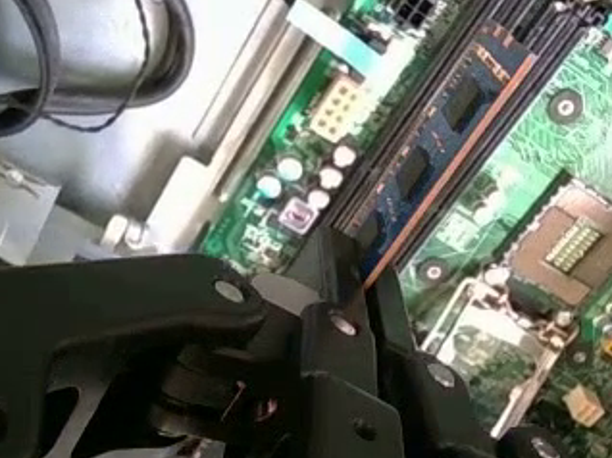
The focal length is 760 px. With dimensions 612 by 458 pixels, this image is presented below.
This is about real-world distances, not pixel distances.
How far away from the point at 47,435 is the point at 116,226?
19.0 centimetres

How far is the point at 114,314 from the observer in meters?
0.09

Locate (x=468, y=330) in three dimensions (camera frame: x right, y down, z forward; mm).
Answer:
(65, 41, 302)

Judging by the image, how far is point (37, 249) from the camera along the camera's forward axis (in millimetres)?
254

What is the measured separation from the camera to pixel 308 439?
8.5 cm

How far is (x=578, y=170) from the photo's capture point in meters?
0.27

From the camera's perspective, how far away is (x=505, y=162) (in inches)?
10.70

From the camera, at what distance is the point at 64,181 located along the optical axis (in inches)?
11.40

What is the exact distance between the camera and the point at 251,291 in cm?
11.7

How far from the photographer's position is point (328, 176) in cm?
26.0

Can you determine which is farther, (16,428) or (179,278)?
(179,278)

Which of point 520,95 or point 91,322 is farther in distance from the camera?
point 520,95

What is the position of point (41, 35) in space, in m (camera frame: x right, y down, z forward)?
(-0.078, -0.057, 0.231)

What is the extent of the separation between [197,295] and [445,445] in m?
0.04

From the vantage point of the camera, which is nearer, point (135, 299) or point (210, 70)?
point (135, 299)

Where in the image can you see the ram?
[441, 131]

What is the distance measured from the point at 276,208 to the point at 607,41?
0.12m

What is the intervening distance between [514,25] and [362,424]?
187mm
